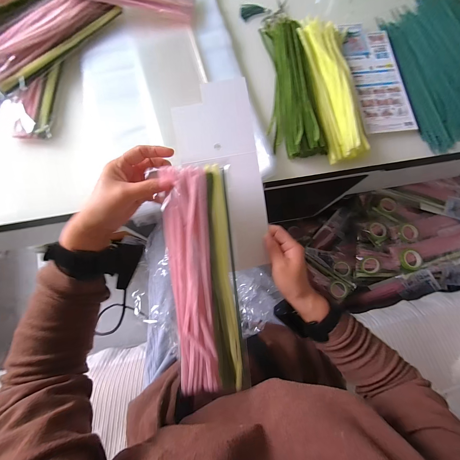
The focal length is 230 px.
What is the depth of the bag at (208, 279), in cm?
30.0
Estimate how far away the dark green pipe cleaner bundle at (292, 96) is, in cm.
46.6
